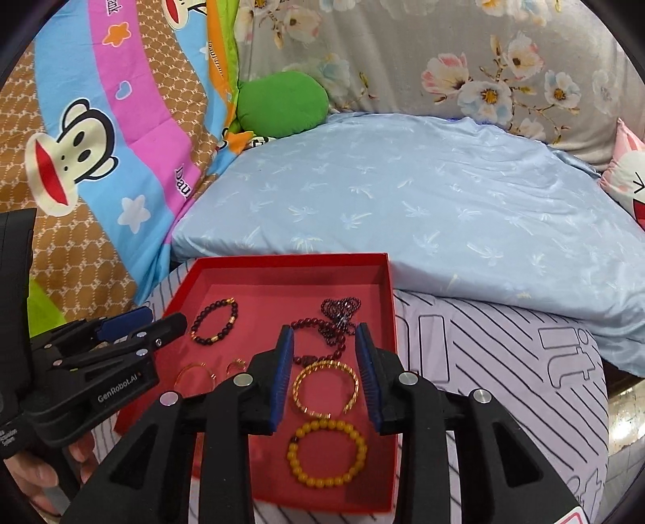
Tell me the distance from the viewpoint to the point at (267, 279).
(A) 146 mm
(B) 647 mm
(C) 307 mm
C
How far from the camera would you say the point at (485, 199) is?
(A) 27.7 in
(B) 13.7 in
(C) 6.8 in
B
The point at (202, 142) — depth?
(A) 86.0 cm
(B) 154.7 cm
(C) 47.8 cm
C
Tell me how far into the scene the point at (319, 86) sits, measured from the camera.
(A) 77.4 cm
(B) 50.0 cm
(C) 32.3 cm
A
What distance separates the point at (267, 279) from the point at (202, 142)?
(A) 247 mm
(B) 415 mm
B
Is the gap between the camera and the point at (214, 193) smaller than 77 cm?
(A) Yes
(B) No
A
